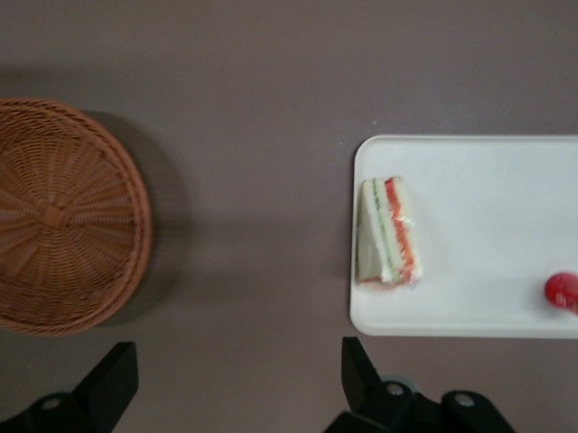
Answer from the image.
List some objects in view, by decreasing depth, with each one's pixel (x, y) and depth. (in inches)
brown wicker basket: [76, 219]; 18.3 in
white rectangular tray: [496, 216]; 17.9 in

